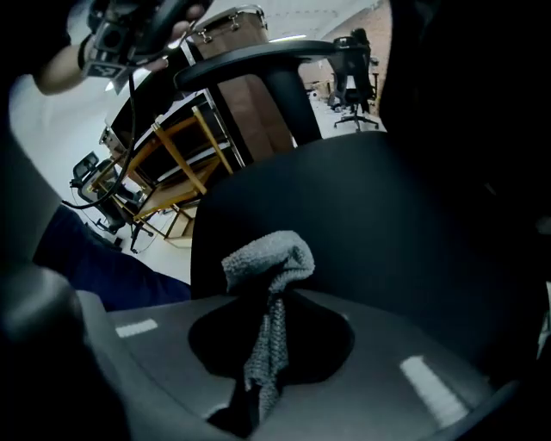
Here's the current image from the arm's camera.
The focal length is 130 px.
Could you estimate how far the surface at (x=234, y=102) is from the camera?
Around 46.1 centimetres.
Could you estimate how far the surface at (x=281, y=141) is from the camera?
Around 64.8 centimetres.
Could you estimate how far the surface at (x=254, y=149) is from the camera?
Around 65.2 centimetres.
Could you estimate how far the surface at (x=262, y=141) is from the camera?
Around 64.1 centimetres.
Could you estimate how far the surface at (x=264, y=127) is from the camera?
Around 59.2 centimetres.
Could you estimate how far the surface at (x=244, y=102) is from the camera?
Around 47.4 centimetres.
